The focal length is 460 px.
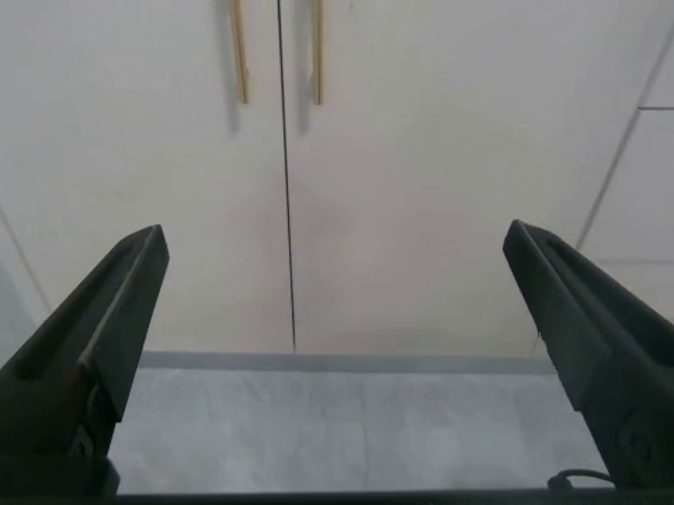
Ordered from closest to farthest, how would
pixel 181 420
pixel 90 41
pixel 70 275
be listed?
pixel 90 41 < pixel 70 275 < pixel 181 420

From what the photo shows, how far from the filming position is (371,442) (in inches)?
32.48

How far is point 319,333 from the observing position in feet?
2.594

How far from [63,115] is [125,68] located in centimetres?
10.8

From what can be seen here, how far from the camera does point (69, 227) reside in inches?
24.96

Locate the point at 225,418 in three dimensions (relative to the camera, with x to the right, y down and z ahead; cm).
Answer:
(-21.6, 32.1, 85.2)

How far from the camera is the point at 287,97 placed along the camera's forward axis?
530 millimetres

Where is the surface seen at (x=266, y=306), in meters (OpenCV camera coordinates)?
(-0.119, 0.090, 0.745)

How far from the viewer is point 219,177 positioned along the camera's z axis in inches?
23.36

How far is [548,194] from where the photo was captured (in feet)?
2.044

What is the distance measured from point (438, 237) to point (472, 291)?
0.418ft

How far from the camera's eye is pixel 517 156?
587 mm

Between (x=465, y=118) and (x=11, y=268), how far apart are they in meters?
0.708

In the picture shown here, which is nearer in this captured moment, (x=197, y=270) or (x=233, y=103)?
(x=233, y=103)

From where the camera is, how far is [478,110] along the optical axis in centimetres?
54.8

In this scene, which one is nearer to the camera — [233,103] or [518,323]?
[233,103]

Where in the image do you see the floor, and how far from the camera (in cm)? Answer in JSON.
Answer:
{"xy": [347, 420], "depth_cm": 85.9}

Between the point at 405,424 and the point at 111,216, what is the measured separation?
62.9 cm
